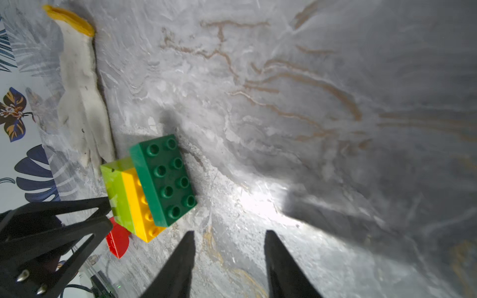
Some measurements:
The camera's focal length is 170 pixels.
[request] Give the horizontal offset in the image from the fingertips to the layered lego block seen at (156,156). [cm] Use a full sentence.
[reply] The left/right displacement of the layered lego block seen at (156,156) relative to the tool tip is 5.7 centimeters left.
[request] Sighting down the gripper, is the yellow brick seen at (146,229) within 3.3 centimeters of that line? Return a boolean.
[reply] False
[request] Given the gripper's current pointing direction, how far ahead of the fingertips is the layered lego block seen at (156,156) in cm? Use a full sentence.
[reply] Along where the gripper points, the separation between its tips and the layered lego block seen at (156,156) is 4.6 centimeters.
